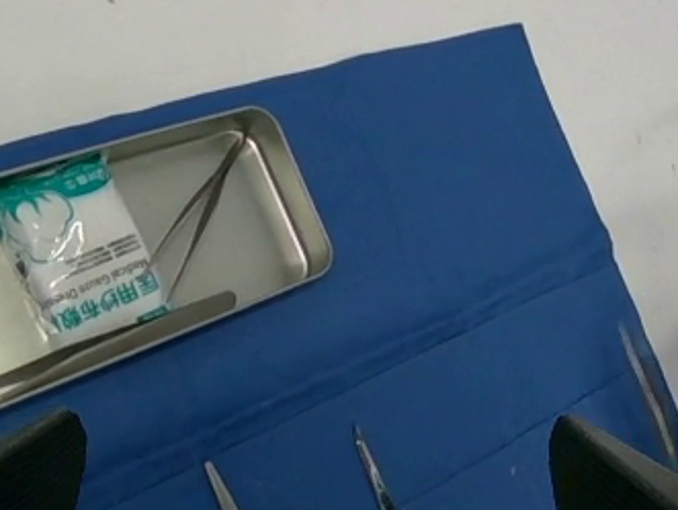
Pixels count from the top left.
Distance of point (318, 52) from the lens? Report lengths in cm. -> 45.0cm
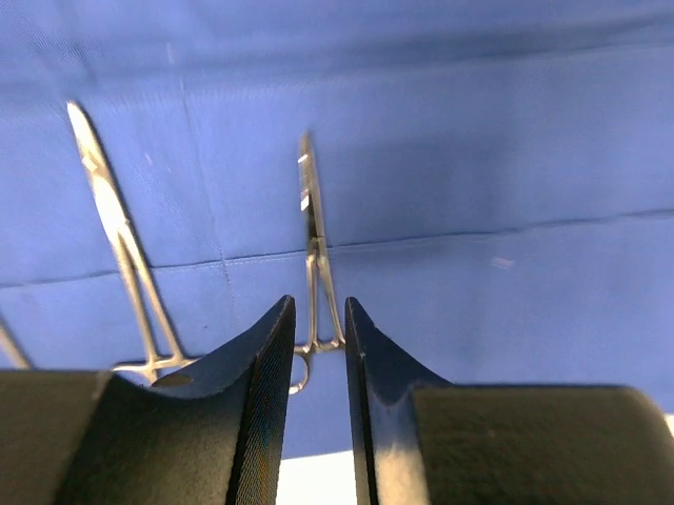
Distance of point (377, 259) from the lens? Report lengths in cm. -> 17.5cm
